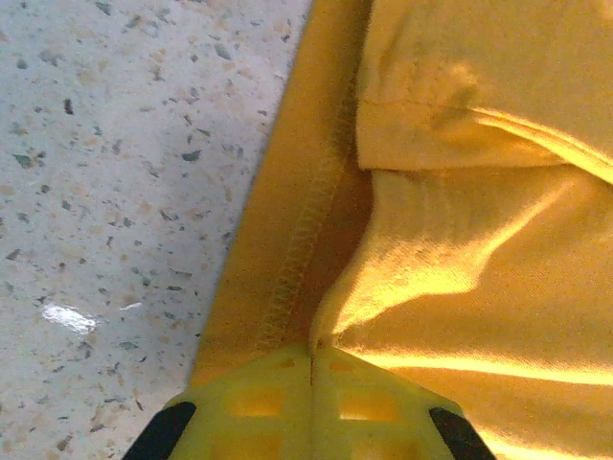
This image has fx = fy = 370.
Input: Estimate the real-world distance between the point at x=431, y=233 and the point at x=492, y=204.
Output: 23 millimeters
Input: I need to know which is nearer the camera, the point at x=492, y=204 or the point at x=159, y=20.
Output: the point at x=159, y=20
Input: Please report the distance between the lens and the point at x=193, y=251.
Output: 95 millimeters
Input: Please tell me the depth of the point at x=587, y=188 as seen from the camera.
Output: 113 millimeters
